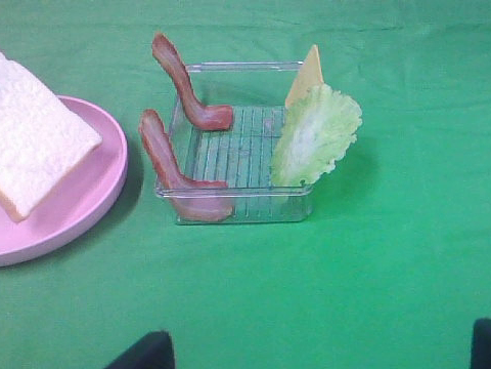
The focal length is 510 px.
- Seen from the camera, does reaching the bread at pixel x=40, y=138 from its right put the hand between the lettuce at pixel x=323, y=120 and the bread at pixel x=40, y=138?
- yes
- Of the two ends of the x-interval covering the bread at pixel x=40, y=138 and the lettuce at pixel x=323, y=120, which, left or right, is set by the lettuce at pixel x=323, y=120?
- right
